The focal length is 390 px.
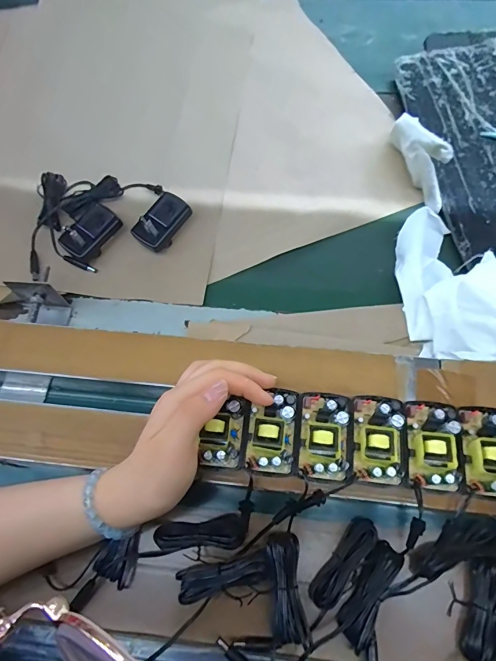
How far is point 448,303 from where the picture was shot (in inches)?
13.50

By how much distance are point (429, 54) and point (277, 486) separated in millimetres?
622

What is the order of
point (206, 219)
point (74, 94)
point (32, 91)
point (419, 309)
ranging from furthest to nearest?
point (74, 94)
point (32, 91)
point (206, 219)
point (419, 309)

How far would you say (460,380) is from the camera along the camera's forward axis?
0.329 meters

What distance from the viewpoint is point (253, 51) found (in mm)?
587

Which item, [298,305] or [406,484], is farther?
[298,305]

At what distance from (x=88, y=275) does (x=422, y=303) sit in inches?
14.55

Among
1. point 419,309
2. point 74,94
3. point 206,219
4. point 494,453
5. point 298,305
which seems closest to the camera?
point 494,453

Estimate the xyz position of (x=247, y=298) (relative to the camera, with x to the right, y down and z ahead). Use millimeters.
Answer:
(0, -35, 431)

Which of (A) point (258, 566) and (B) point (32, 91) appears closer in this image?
(A) point (258, 566)

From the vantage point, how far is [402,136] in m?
0.473

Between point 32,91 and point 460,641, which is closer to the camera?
point 460,641

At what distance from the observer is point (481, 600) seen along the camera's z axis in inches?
11.61

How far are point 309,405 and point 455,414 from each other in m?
0.113

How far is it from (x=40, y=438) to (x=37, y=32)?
0.624m

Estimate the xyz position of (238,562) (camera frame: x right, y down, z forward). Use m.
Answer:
(-0.007, 0.186, 0.306)

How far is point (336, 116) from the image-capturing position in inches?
21.49

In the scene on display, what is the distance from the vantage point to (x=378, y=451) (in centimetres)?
29.1

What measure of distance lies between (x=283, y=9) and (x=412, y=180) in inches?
15.88

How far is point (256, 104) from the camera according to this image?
54.4 cm

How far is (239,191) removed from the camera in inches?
19.47

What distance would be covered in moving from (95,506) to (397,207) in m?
0.455

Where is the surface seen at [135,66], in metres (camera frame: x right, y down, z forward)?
(-0.222, -0.523, 0.784)
